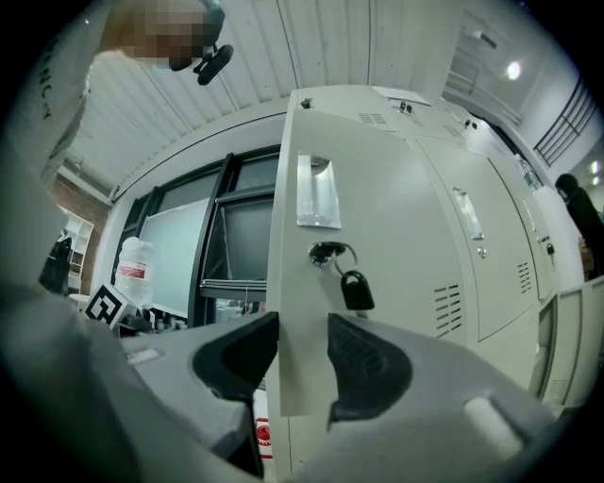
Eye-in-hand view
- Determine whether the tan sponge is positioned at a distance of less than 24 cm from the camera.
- Tan sponge not visible.
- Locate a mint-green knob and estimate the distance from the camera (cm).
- Not found.
